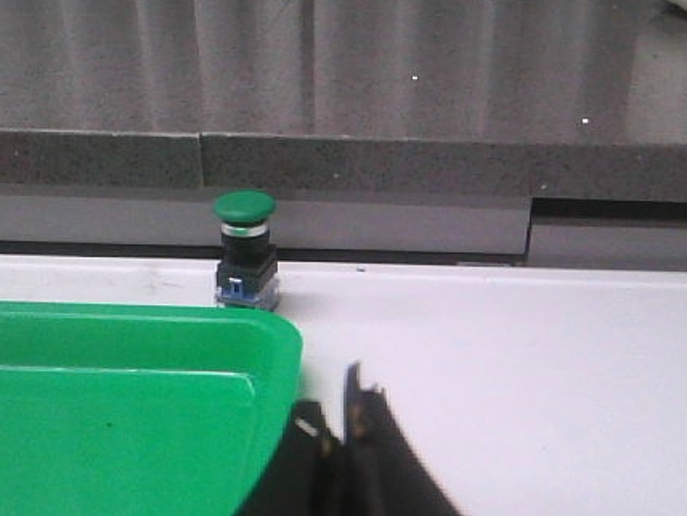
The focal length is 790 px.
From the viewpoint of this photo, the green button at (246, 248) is 18 inches away.
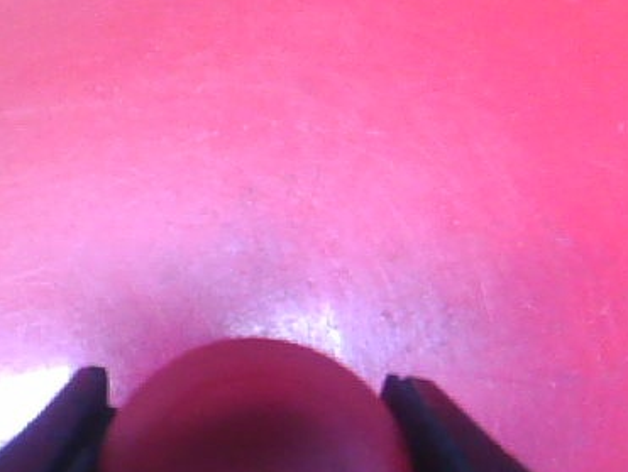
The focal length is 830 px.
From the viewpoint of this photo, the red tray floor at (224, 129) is 7 inches away.
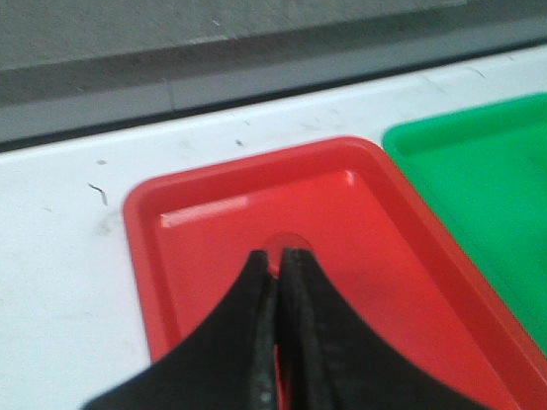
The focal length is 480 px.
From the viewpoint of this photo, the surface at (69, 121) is 21 inches away.
